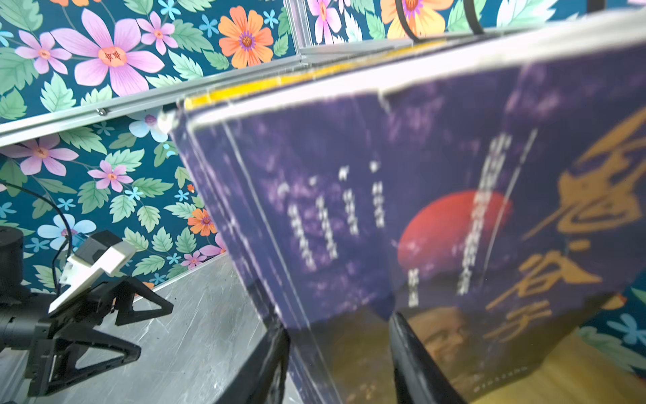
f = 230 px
1. sideways + vertical offset from gripper axis to the purple portrait-cover book
(1) 3.6 cm to the left; 5.3 cm up
(2) 3.6 cm to the right; 5.3 cm down
(3) 3.6 cm to the right; 5.3 cm up
(4) 3.6 cm to the left; 5.3 cm down
(3)
